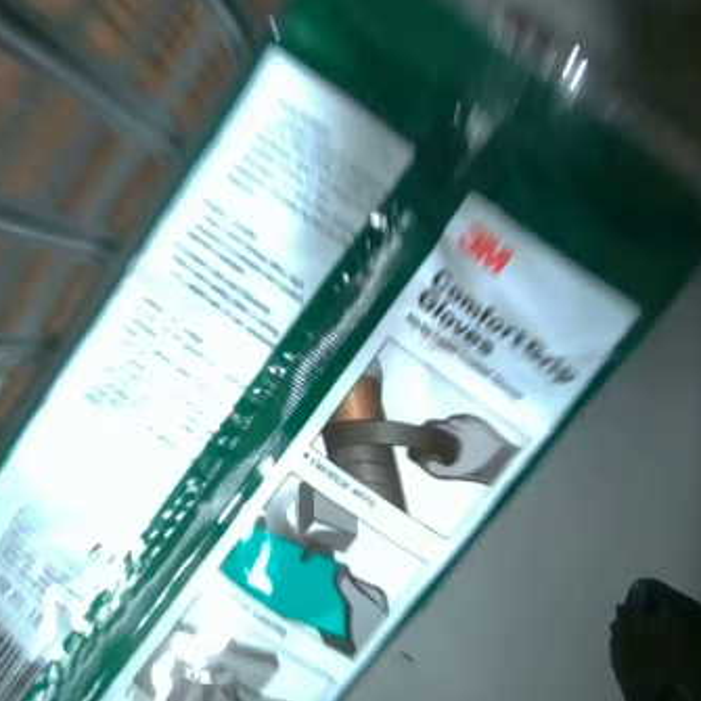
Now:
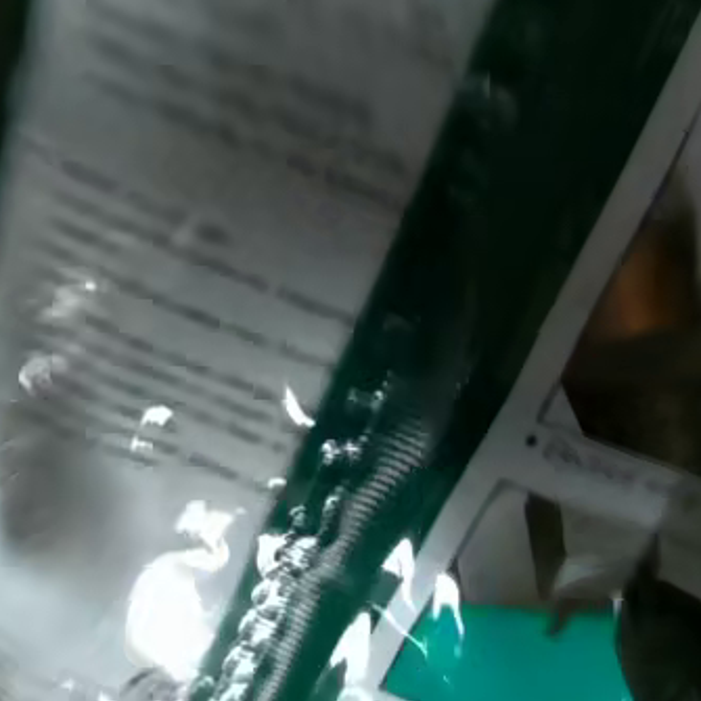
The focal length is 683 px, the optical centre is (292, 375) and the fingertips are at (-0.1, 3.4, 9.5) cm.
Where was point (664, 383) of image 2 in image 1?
[361, 442]
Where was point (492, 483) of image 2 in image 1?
[287, 472]
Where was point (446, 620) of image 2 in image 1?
[256, 538]
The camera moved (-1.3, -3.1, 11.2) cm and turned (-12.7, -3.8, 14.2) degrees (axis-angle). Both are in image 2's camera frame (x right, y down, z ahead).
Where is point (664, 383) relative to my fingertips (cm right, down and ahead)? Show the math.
Same point in image 1: (361, 442)
Lens distortion: small
Corrected for the turn = (361, 442) rotated by (12.7, 3.8, -14.2) degrees = (403, 266)
Parallax in x = 403 − 664 = -261 px
Pixels from centre = 403 − 292 = 111 px
Depth = (focal length × move right − pixels from centre × move ahead) ÷ parallax = (683 × (-1.3) − 111 × 11.2) ÷ (-261) = (-887.9 − 1243.2) ÷ (-261) = -2131.1 ÷ (-261) = 8.2 cm
Right of the camera = (x − centre x) × depth ÷ focal length = (664 − 292) × 8.2 ÷ 683 = 4.5 cm
Down from the camera = (y − centre y) × depth ÷ focal length = (383 − 375) × 8.2 ÷ 683 = 0.1 cm
From the fingertips = (right, down, depth) − fingertips = (4.5, 0.1, 8.2) − (-0.1, 3.4, 9.5) = (4.6, -3.3, -1.3) cm
Between the fingers? no
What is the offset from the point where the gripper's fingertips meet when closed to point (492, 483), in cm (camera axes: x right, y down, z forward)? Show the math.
Same point in image 1: (287, 472)
Lens distortion: small
Corrected for the turn = (287, 472) rotated by (12.7, 3.8, -14.2) degrees = (337, 314)
Parallax in y = 314 − 483 = -169 px
Pixels from centre = 314 − 375 = -61 px
Depth = (focal length × move down − pixels from centre × move ahead) ÷ parallax = (683 × (-3.1) − (-61) × 11.2) ÷ (-169) = (-2117.3 − (-683.2)) ÷ (-169) = -1434.1 ÷ (-169) = 8.5 cm
Right of the camera = (x − centre x) × depth ÷ focal length = (492 − 292) × 8.5 ÷ 683 = 2.5 cm
Down from the camera = (y − centre y) × depth ÷ focal length = (483 − 375) × 8.5 ÷ 683 = 1.3 cm
From the fingertips = (right, down, depth) − fingertips = (2.5, 1.3, 8.5) − (-0.1, 3.4, 9.5) = (2.6, -2.1, -1.0) cm
Between the fingers? no
